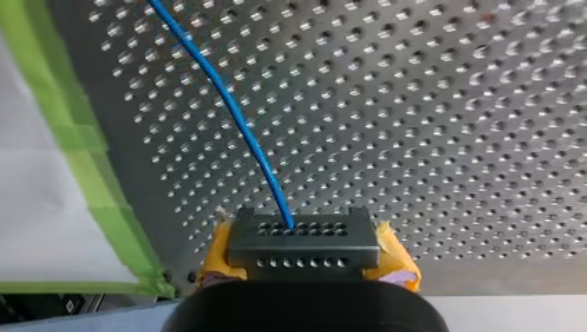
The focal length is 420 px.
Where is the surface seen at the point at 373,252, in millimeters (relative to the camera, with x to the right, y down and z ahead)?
(22, 22, 120)

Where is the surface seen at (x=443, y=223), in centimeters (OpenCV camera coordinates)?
(13.4, 4.1, 37.6)

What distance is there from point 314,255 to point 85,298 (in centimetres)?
108.2

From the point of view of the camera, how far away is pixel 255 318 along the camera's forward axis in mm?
80

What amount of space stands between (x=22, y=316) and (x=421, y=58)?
3.205 ft

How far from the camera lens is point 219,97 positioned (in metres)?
0.312

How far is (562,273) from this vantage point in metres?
0.407

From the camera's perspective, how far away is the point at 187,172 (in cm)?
36.3

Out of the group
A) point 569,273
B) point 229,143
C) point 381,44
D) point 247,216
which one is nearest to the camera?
point 247,216

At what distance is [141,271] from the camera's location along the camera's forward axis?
1.544 feet

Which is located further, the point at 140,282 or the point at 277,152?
the point at 140,282

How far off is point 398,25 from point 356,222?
179 millimetres

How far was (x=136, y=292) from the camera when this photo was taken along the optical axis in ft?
1.650

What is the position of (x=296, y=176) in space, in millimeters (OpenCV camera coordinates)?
(1, -1, 355)

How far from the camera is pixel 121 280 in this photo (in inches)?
19.29

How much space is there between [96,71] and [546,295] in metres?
0.471

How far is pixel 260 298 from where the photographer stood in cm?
8.5

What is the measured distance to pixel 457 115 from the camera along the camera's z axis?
1.006 ft

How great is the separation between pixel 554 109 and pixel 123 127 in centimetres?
32.3

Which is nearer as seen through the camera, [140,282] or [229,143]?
[229,143]

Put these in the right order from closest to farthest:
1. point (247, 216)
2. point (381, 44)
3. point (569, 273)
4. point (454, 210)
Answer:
1. point (247, 216)
2. point (381, 44)
3. point (454, 210)
4. point (569, 273)

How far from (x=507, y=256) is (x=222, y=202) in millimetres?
274
